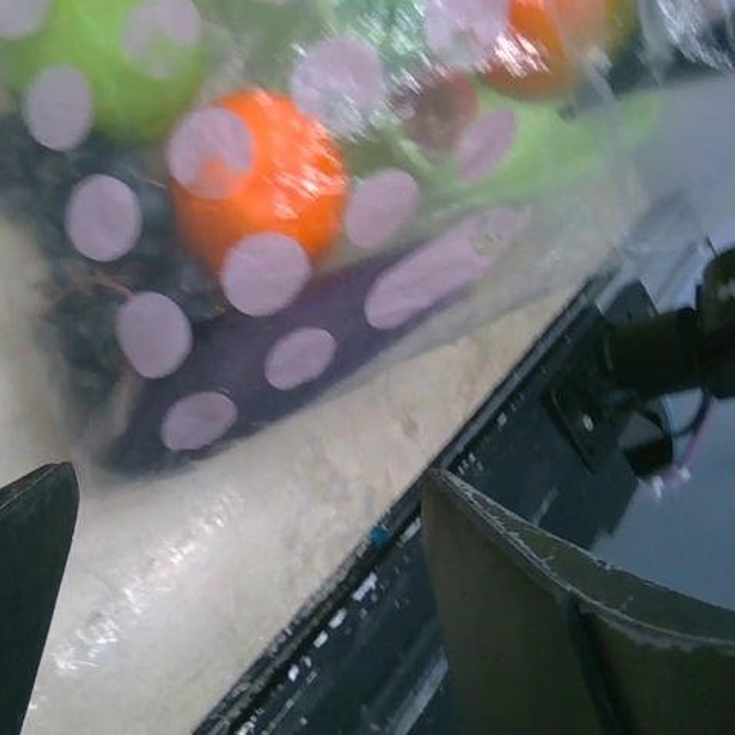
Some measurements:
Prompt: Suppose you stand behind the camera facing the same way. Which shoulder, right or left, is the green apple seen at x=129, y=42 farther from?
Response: Right

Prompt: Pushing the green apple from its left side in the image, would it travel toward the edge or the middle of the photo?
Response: The middle

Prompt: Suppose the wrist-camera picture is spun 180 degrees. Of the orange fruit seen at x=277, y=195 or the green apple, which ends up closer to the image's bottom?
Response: The green apple

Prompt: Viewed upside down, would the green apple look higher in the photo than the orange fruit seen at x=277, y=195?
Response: No

